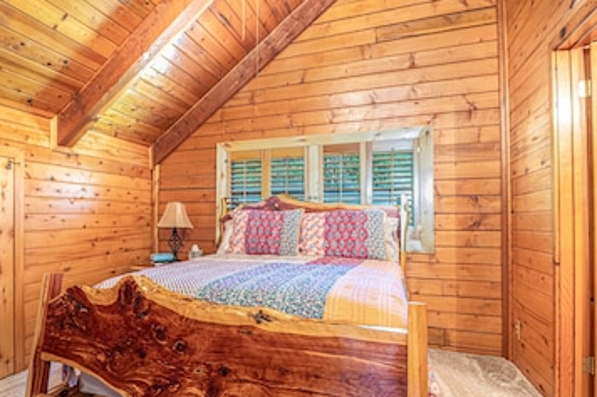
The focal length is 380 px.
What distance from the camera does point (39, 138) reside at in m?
2.56

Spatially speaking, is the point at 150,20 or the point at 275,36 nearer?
the point at 150,20

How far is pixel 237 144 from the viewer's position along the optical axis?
3.68 metres

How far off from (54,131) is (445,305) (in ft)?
10.9

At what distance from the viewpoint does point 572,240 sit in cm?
217

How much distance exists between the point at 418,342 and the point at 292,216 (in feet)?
6.24

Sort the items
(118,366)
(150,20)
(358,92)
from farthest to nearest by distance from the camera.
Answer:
(358,92) > (150,20) > (118,366)

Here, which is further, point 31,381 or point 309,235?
point 309,235

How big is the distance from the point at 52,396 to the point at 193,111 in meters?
2.81

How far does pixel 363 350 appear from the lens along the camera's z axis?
3.98 feet

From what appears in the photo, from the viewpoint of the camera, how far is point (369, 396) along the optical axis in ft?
3.94

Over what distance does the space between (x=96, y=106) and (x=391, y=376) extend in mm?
2518

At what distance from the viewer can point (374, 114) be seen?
3.38 m

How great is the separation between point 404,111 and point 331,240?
4.23 feet

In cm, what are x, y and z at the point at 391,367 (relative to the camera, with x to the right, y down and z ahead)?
(26, 51, 119)

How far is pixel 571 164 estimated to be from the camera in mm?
2186

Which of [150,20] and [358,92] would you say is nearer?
[150,20]

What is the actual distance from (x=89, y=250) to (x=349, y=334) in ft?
8.64

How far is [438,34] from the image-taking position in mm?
3279

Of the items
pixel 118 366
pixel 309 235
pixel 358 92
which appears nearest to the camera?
pixel 118 366

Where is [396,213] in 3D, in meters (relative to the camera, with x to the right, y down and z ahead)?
(0.71, 0.12, 3.10)

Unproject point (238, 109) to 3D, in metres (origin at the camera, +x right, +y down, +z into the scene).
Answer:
(-0.63, -0.87, 3.69)

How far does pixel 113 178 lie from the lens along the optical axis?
3.30m
